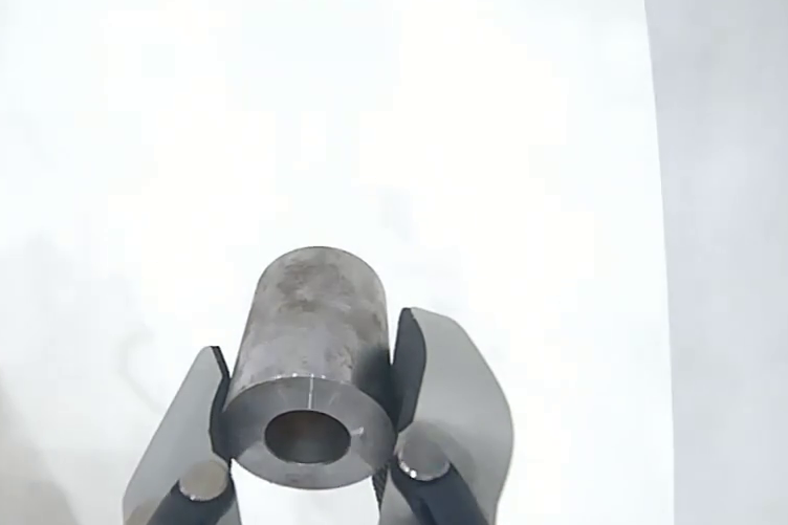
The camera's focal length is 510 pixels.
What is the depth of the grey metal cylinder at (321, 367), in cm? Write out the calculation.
Real span ≈ 3.2 cm
Edge pixels: (233, 372), (389, 364)
Span in the image = √((389 − 233)² + (372 − 364)²) = 156 px
Depth = focal length × real span ÷ span in the image = 510 × 3.2 ÷ 156 = 10.5 cm
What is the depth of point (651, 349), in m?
0.215
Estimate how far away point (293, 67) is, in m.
0.204
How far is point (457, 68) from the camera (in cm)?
19.3
